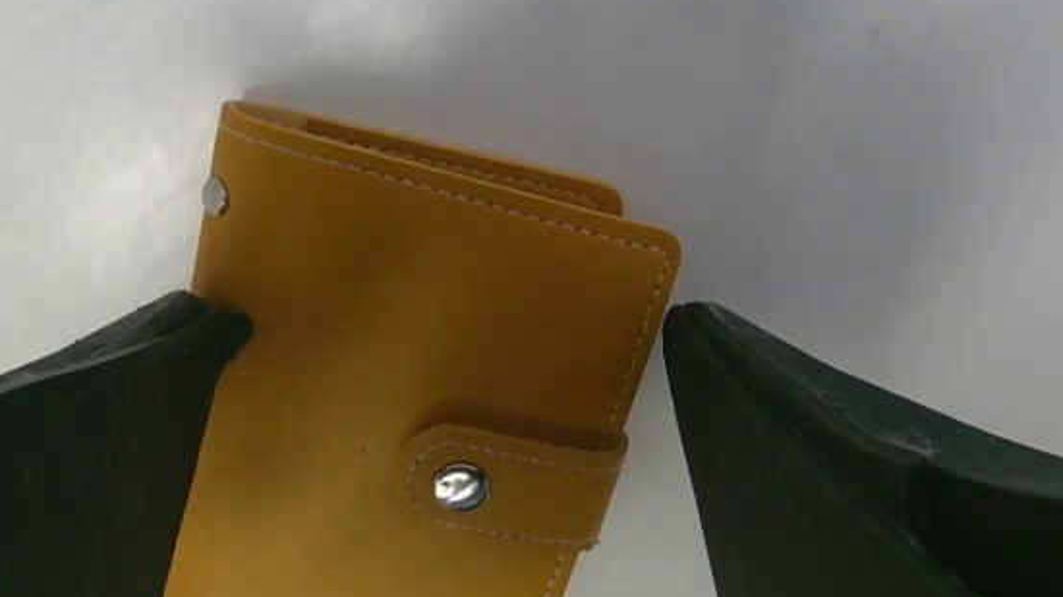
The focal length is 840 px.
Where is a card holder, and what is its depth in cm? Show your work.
Pixel: (447, 283)
Edges: (223, 376), (619, 467)
Size in pixels = sqrt((619 - 223)^2 + (467 - 376)^2) = 406 px
True size: about 6.8 cm
Depth = focal length * true size / size in pixels = 840 * 6.8 / 406 = 14.1 cm
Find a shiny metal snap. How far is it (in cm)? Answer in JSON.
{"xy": [459, 482], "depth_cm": 14.0}
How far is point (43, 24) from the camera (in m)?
0.15
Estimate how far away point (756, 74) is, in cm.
14.6
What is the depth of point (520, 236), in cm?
13.2
